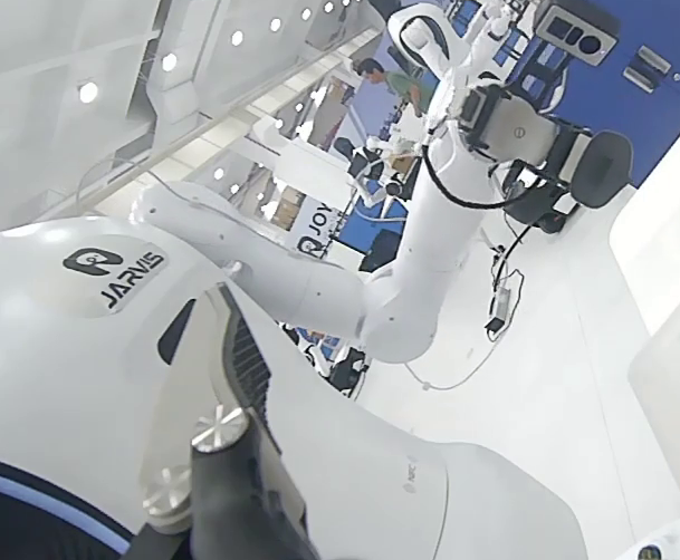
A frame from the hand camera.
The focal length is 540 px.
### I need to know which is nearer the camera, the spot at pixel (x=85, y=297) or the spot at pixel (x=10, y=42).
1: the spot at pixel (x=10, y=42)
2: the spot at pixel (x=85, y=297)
2

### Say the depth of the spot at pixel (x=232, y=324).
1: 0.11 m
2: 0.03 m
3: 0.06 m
1

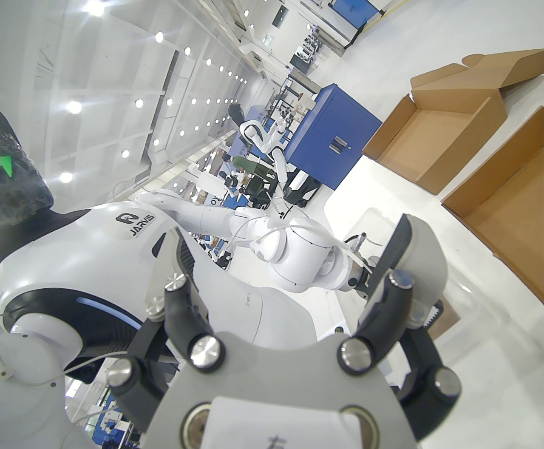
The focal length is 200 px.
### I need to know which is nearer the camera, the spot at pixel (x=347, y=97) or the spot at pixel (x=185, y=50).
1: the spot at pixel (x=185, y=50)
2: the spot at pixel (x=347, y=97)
2

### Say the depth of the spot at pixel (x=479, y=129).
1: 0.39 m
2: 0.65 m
1

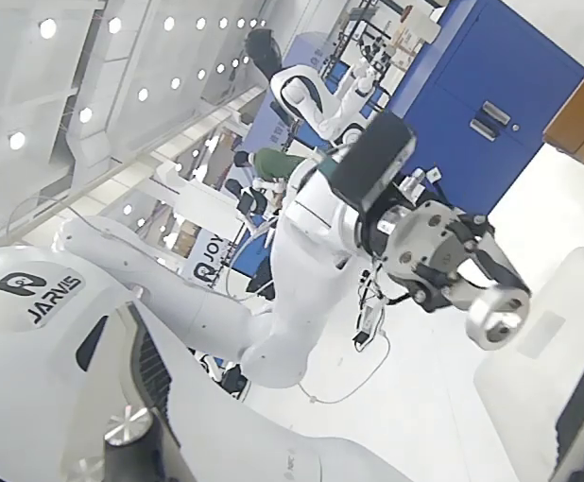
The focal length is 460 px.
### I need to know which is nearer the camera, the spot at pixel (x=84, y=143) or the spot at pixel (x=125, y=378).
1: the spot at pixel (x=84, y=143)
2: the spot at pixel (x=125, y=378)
2

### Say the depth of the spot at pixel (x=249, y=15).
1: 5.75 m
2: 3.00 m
1

